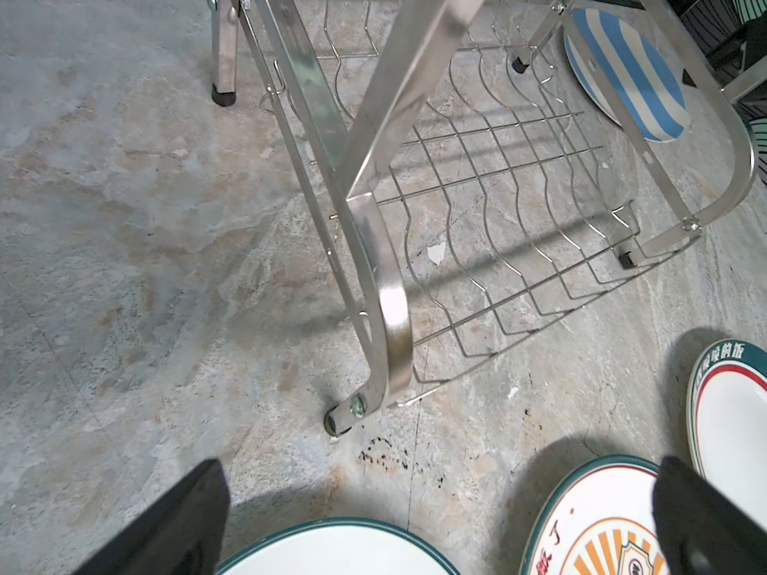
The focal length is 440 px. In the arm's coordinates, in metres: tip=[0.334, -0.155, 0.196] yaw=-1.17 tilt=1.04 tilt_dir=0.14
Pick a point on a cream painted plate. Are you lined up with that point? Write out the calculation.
Cream painted plate: pixel (591, 557)
Spot straight below the gripper: (300, 488)
Error right in the image ≈ 0.196 m
Error up in the image ≈ -0.038 m
Image right, in the arm's axes = (cos(yaw), sin(yaw)) = (cos(-1.17), sin(-1.17)) = (0.390, -0.921)
Image up, in the arm's axes = (-sin(yaw), cos(yaw)) = (0.921, 0.390)
Move = error right × image right + error up × image up = 0.196 × (0.390, -0.921) + (-0.038) × (0.921, 0.390) = (0.041, -0.195) m
New position = tip + move = (0.334, -0.155) + (0.041, -0.195) = (0.375, -0.350) m
Length of the move = √(0.041² + (-0.195)²) = 0.199 m
Lined up (within 0.02 m)? 0.199 ≥ 0.02, so no
